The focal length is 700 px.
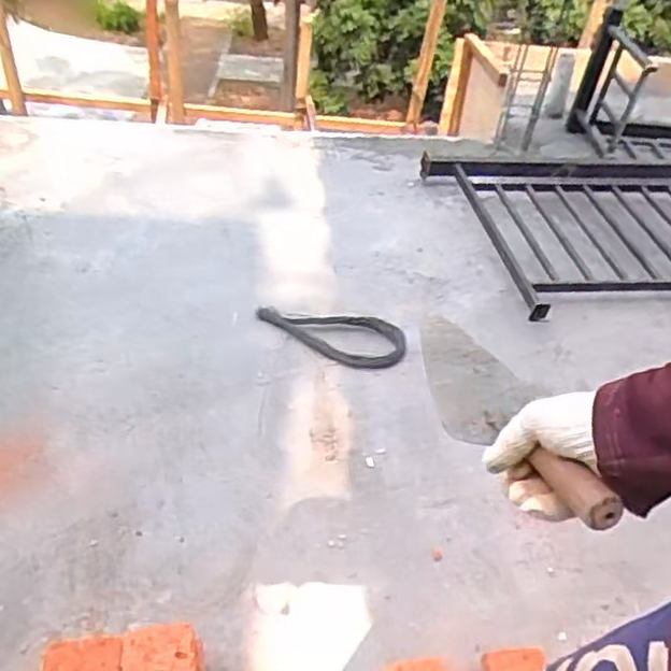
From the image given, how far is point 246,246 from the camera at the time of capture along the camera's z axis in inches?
80.62

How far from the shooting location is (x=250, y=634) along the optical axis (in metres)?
1.210

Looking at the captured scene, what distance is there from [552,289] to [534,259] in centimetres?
16.9

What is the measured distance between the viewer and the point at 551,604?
1.304 m

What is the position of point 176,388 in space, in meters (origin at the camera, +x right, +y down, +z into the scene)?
(-0.368, 0.123, 1.616)

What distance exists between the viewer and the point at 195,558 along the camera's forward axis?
1.295 meters

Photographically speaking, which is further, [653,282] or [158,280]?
[653,282]

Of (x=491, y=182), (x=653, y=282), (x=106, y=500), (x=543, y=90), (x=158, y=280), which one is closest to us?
(x=106, y=500)

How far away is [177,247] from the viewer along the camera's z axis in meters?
2.006

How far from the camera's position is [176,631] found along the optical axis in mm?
1034

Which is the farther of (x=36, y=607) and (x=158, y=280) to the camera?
(x=158, y=280)

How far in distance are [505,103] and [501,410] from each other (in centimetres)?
231.3

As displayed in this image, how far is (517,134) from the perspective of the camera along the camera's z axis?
279.2 cm

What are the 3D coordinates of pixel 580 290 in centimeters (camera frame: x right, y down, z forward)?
(70.9, -12.9, 202.0)

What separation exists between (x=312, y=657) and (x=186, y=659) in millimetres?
265

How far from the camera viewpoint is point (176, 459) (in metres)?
1.481

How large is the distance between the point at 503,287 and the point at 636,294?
411 mm

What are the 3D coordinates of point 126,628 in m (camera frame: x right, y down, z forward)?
(-0.359, 0.503, 1.196)

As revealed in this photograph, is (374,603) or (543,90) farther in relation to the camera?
(543,90)

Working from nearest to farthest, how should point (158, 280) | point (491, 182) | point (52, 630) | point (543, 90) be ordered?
point (52, 630) < point (158, 280) < point (491, 182) < point (543, 90)

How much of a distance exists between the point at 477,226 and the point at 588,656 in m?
1.879

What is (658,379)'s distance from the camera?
0.489 metres

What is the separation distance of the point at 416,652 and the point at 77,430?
825mm
